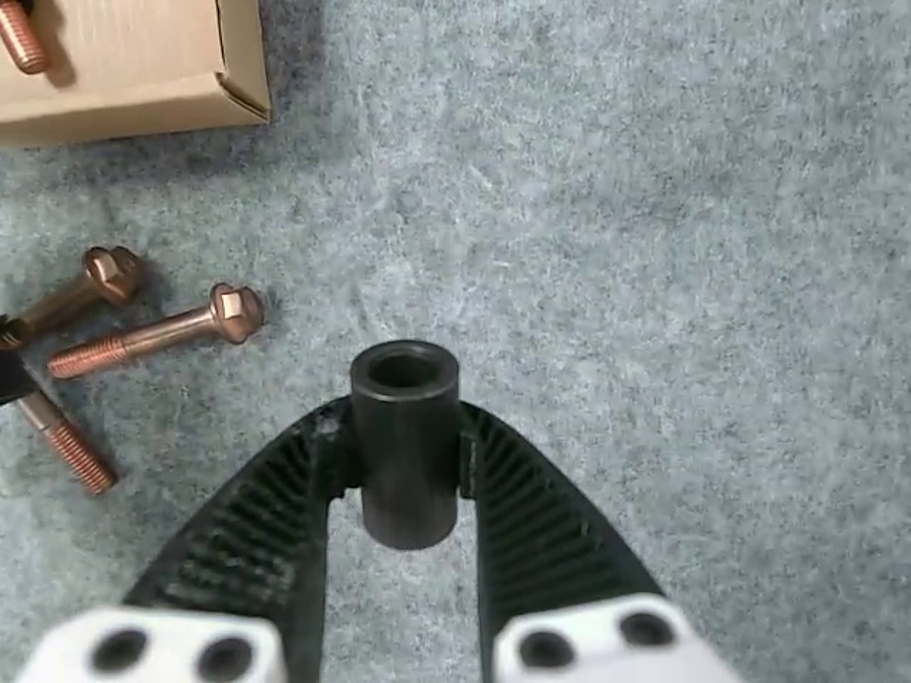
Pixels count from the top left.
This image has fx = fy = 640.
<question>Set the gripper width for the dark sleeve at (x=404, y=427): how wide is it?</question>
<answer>Roughly 0.018 meters</answer>
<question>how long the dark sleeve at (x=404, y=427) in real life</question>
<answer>Roughly 0.042 meters</answer>
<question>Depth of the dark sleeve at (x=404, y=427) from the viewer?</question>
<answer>Roughly 0.116 meters</answer>
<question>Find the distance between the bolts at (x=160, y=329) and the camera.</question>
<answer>Roughly 0.207 meters</answer>
